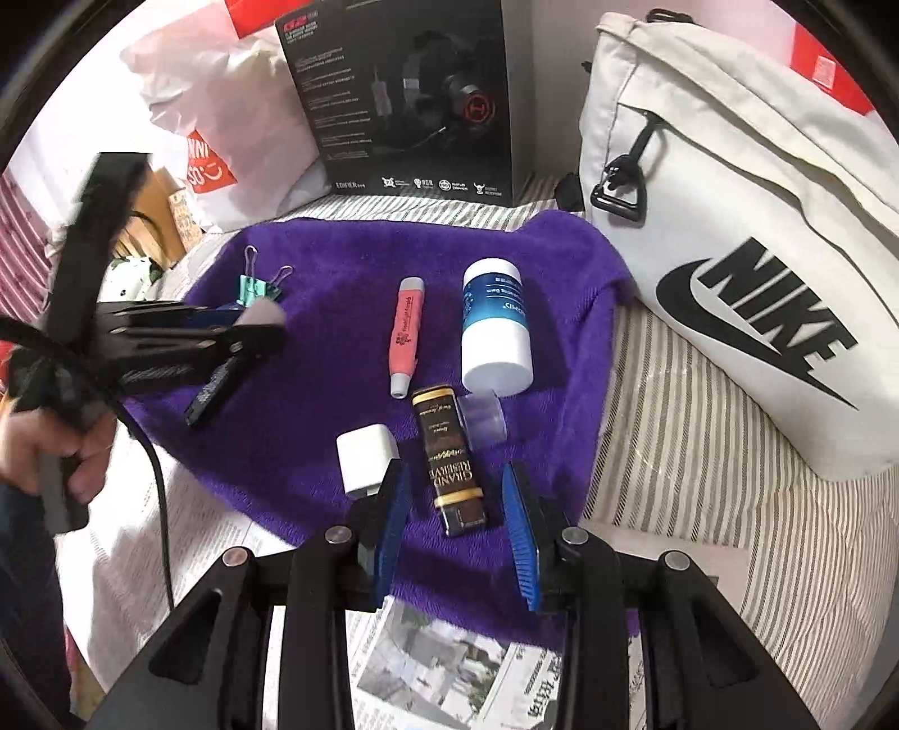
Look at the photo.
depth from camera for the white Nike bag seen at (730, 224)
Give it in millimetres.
Estimated at 119 mm.
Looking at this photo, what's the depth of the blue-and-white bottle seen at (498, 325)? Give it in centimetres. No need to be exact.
Roughly 17 cm from the viewpoint.
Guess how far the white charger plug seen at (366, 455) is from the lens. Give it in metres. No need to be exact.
Estimated at 0.15 m.
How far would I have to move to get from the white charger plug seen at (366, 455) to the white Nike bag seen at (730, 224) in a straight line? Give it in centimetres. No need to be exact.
21 cm
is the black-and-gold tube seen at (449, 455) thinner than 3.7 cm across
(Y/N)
Y
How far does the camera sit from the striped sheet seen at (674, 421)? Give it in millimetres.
Somewhere near 171 mm.
